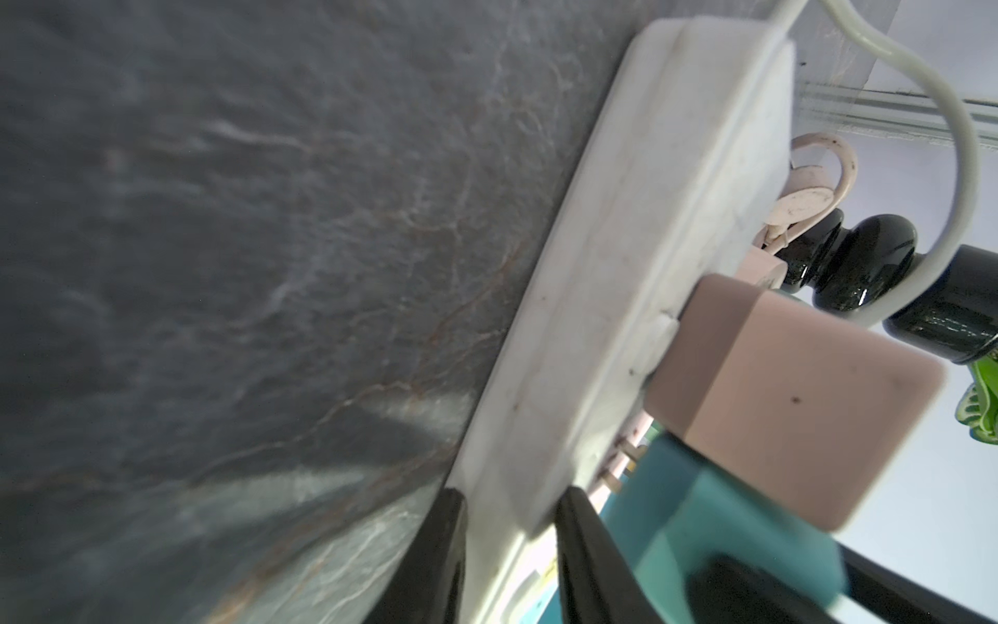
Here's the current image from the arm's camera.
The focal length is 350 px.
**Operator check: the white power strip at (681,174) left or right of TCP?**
Looks like right.

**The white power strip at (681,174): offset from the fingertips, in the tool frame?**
Move 0.033 m right, 0.079 m up and 0.007 m forward.

